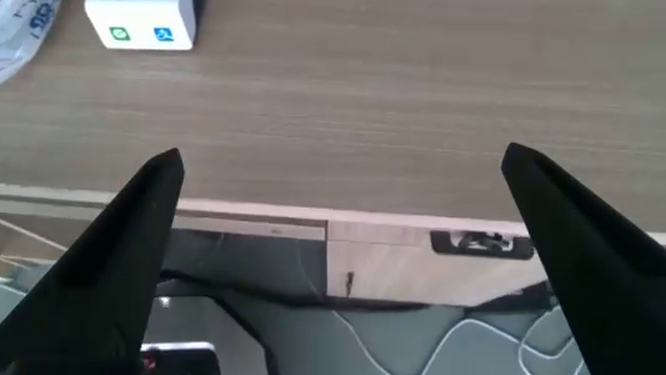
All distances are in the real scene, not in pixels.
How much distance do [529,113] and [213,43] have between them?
0.331m

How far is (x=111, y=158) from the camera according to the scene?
0.357 meters

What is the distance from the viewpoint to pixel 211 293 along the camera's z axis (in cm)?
93.0

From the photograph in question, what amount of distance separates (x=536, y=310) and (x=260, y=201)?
808 millimetres

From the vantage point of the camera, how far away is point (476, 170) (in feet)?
1.282

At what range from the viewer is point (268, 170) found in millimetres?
366

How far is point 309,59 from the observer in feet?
1.383

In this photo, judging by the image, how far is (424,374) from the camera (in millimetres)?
863

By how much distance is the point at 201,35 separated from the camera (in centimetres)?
42.3

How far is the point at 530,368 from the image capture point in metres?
0.873

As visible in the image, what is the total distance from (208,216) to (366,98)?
19.4 cm

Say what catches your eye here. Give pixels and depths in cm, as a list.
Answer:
- scanner (146, 3): 35.6 cm

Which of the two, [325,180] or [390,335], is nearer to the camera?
[325,180]

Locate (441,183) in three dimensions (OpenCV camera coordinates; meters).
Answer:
(0.099, -0.004, 0.382)

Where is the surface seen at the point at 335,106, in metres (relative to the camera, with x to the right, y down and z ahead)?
(0.002, -0.080, 0.401)

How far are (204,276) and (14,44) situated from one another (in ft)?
2.219

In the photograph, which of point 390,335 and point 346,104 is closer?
point 346,104
